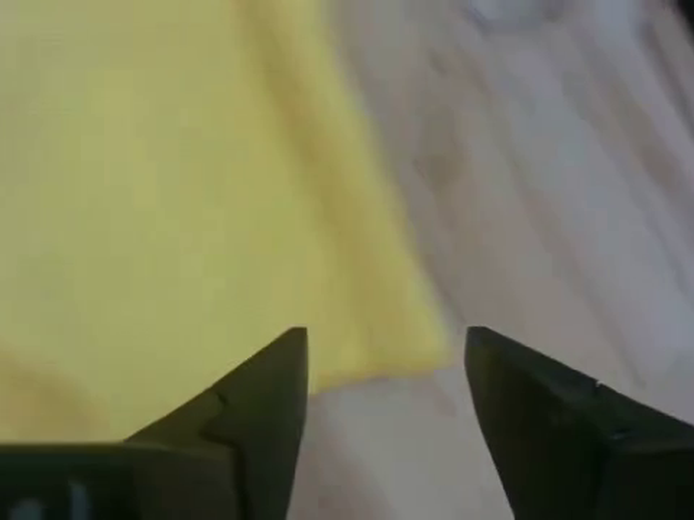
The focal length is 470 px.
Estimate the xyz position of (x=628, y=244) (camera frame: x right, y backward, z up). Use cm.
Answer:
(14.9, -24.8, 0.8)

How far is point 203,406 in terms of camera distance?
0.220ft

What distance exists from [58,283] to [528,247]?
199 mm

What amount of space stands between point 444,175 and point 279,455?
0.168 m

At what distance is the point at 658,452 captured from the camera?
0.052m

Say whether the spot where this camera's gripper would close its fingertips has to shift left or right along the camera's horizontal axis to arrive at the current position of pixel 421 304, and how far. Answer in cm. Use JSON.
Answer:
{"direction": "right", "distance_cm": 2.2}

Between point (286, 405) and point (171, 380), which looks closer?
point (286, 405)

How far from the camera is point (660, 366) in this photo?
243 mm

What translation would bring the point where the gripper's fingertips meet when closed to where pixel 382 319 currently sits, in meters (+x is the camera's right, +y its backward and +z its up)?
(0.005, -0.089, -0.006)

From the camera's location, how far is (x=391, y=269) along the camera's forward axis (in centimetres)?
20.3

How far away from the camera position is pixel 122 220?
17.1 cm

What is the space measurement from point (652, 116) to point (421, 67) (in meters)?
0.148

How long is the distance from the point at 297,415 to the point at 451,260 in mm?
138

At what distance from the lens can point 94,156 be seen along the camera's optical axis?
0.561 feet

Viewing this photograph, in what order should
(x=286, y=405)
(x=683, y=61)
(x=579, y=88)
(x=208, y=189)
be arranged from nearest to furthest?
(x=286, y=405), (x=208, y=189), (x=579, y=88), (x=683, y=61)

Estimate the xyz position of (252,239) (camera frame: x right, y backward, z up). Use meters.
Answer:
(-0.037, -0.185, 0.008)

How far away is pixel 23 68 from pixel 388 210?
5.82 inches

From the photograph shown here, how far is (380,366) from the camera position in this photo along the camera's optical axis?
0.195 metres

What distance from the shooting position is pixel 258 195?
0.188 metres

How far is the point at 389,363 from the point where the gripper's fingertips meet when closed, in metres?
0.090

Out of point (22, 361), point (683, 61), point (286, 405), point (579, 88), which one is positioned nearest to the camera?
point (286, 405)

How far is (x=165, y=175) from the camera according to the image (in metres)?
0.178

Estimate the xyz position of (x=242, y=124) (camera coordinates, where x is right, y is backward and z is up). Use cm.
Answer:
(-4.3, -19.1, 5.5)

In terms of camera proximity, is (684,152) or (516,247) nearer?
(516,247)

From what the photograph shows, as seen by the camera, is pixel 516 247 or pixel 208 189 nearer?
pixel 208 189

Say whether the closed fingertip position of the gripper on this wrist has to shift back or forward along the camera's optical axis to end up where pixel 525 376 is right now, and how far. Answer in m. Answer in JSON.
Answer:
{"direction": "back", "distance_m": 0.031}
